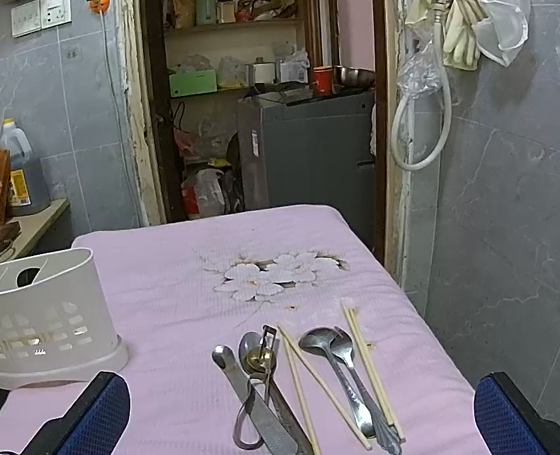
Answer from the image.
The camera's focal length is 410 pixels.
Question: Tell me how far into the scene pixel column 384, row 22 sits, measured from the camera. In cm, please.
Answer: ~104.4 cm

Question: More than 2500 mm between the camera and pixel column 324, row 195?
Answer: no

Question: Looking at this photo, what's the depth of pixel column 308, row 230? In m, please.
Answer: ~0.693 m

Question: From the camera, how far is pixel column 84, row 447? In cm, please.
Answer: ~7.7 cm

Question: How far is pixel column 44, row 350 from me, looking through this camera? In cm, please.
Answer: ~36.0 cm

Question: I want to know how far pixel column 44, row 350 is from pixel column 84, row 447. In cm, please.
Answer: ~35.4 cm

